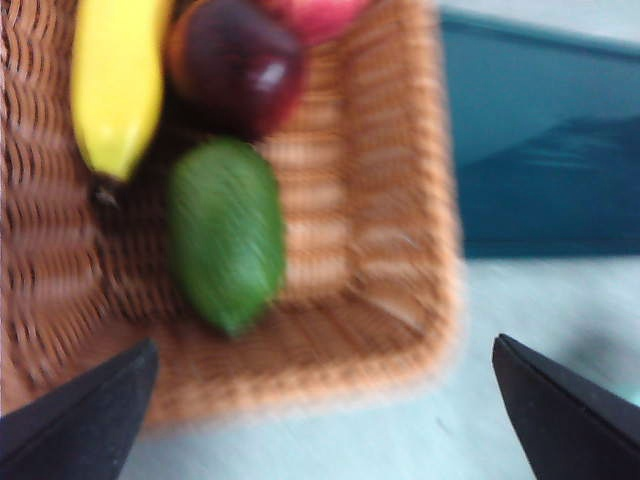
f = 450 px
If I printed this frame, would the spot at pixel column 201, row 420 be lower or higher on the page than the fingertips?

Lower.

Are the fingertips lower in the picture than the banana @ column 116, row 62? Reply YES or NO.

YES.

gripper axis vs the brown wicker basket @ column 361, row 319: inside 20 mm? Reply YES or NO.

NO.

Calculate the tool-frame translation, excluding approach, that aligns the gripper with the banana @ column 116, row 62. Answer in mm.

Left 92 mm, up 74 mm.

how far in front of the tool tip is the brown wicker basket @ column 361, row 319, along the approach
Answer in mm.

~101 mm.

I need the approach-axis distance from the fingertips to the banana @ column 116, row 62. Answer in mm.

~105 mm.

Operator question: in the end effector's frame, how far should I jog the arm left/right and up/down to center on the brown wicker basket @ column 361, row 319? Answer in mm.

Right 17 mm, down 50 mm.

